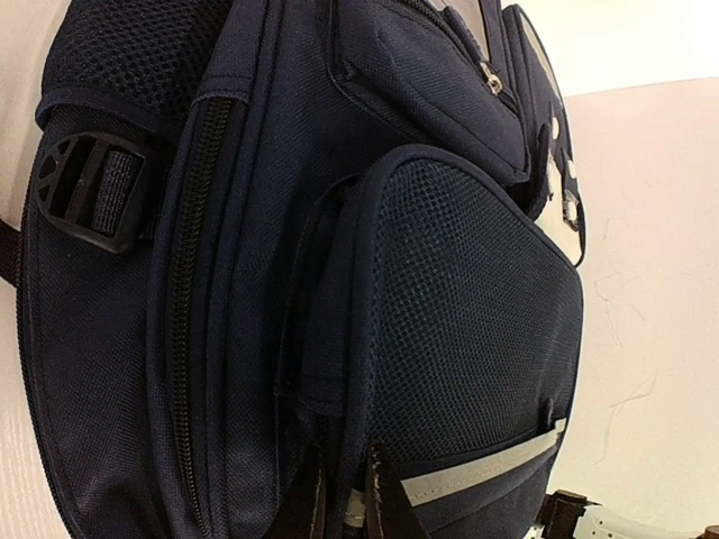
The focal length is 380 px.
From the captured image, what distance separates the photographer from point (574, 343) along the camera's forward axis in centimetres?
22.5

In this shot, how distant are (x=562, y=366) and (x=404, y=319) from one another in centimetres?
16.8

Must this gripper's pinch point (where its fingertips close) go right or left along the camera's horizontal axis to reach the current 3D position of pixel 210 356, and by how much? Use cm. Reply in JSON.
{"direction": "left", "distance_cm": 3.4}

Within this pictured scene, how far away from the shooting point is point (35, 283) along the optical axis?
84 mm

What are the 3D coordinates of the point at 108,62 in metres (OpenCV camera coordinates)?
(-0.069, -0.057, 0.084)

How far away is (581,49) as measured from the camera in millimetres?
534

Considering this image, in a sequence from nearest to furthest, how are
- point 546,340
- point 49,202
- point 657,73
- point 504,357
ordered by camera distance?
1. point 49,202
2. point 504,357
3. point 546,340
4. point 657,73

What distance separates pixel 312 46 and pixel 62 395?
0.131 m

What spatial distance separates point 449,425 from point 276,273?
0.073m

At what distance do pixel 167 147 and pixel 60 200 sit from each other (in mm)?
34

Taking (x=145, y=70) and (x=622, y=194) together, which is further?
(x=622, y=194)

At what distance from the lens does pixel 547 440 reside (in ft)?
0.611

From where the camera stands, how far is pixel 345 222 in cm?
9.7

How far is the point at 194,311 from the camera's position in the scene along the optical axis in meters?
0.086

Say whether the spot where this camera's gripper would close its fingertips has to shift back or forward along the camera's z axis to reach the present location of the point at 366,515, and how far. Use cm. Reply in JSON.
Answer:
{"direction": "back", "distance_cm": 2.5}

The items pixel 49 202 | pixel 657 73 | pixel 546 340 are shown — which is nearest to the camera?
pixel 49 202

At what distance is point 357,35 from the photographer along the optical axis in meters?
0.111

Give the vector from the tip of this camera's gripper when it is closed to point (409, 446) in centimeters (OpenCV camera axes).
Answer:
(1.7, 0.1, 0.6)

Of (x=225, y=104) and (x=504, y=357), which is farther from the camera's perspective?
(x=504, y=357)

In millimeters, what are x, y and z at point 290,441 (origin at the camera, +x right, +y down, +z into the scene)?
(-16, 48, 95)

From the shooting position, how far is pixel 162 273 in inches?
3.41

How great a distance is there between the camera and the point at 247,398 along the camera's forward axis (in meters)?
0.090

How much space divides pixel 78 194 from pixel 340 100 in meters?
0.083

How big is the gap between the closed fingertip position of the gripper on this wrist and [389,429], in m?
0.013

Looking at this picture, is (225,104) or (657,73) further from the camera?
(657,73)

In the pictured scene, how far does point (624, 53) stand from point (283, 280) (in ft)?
2.514

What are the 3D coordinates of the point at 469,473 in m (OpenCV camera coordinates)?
(0.044, 0.079, 0.124)
